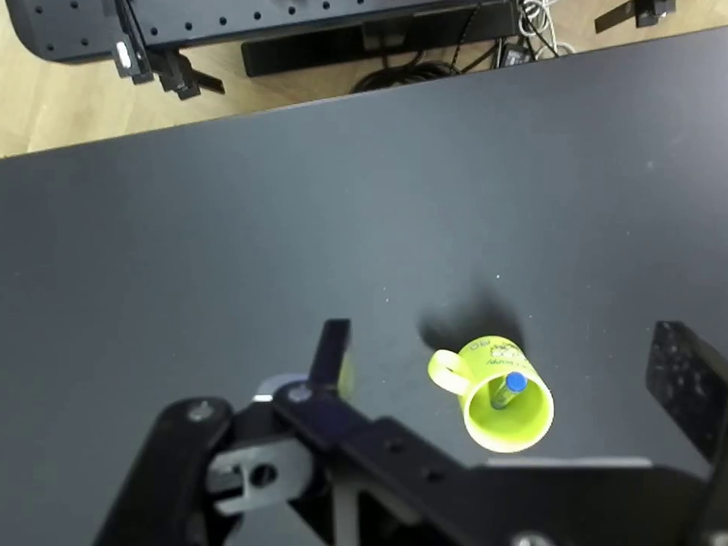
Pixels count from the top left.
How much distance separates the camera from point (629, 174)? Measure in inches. 22.1
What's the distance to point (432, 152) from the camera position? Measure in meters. 0.558
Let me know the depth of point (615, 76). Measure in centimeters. 53.8
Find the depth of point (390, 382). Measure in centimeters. 62.5
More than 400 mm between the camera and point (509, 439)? yes
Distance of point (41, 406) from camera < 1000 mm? yes
